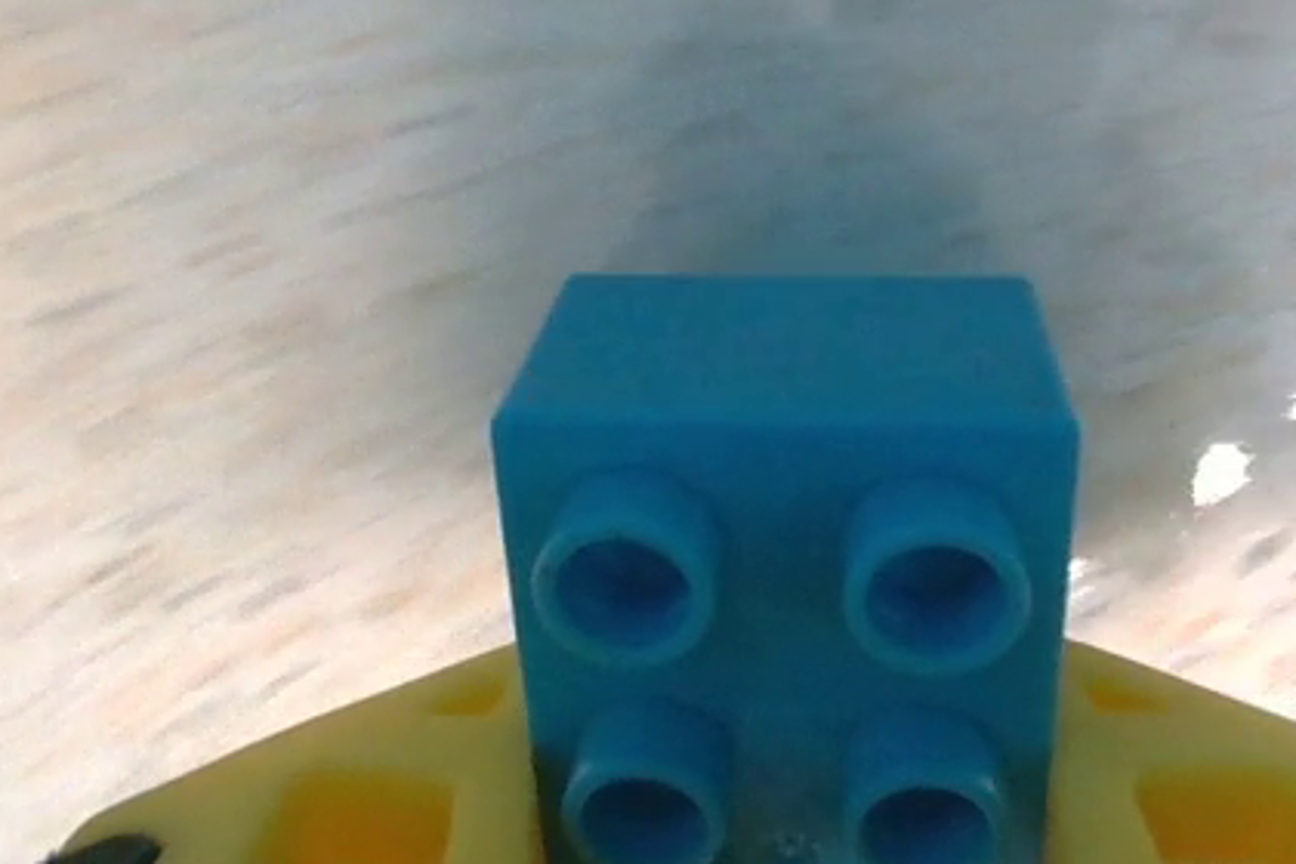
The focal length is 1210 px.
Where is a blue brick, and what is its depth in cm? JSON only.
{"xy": [791, 492], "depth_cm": 6.5}
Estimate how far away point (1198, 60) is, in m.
0.094
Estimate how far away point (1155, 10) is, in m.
0.094
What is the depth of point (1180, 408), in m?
0.102
